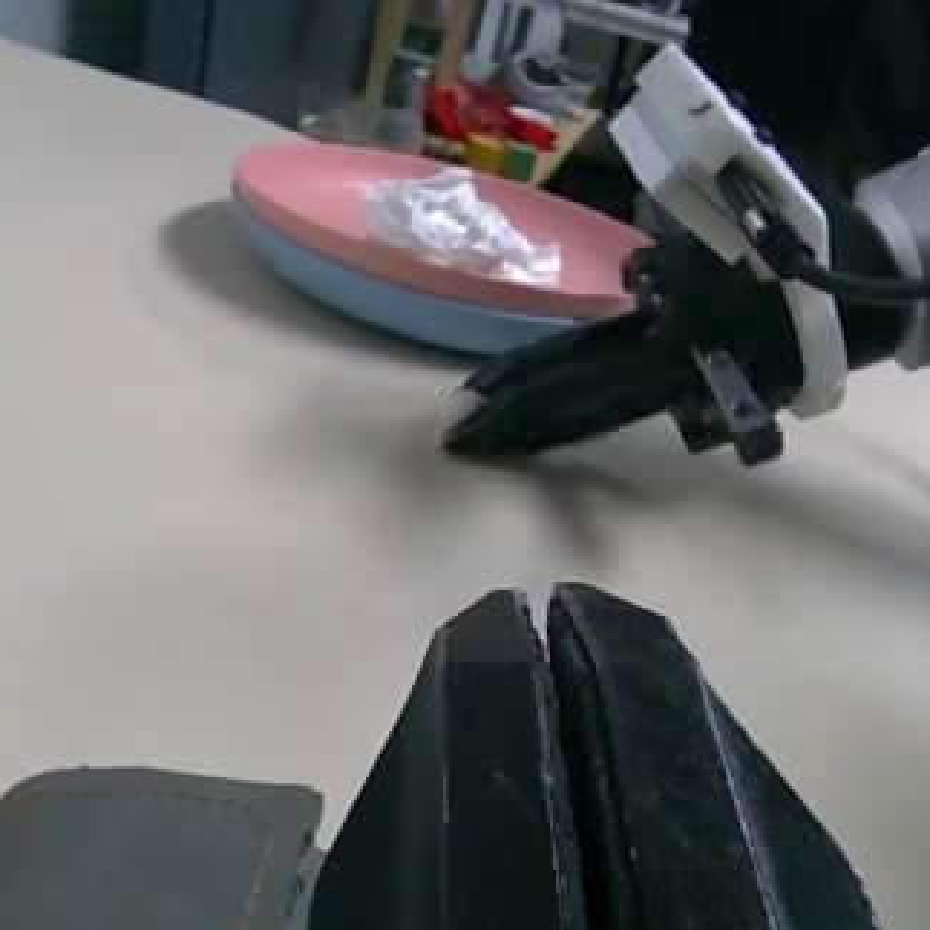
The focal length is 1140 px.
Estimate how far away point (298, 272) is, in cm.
42.3
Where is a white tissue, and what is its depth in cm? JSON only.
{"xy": [439, 214], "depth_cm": 43.1}
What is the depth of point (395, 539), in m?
0.308
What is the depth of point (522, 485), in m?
0.351
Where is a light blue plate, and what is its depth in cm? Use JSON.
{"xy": [476, 329], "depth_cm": 41.3}
